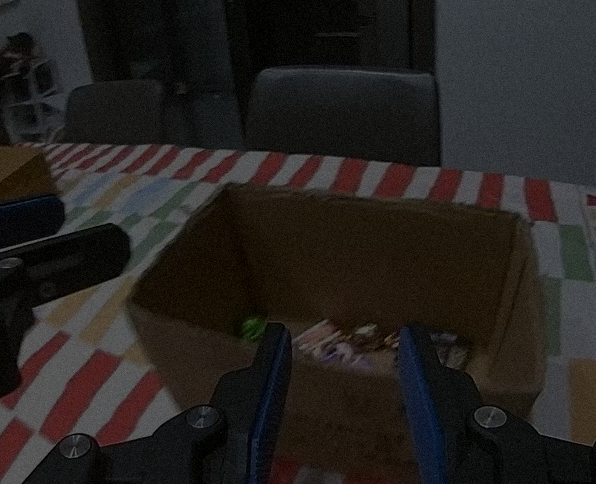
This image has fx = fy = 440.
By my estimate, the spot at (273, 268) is 15.0 inches from the camera.
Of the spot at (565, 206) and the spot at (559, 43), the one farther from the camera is the spot at (559, 43).
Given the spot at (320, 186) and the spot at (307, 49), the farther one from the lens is the spot at (307, 49).
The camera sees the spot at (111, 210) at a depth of 25.4 inches.
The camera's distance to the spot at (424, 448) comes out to 3.0 inches.
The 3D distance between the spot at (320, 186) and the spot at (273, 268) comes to 10.7 inches.
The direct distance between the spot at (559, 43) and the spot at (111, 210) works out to 48.9 inches.
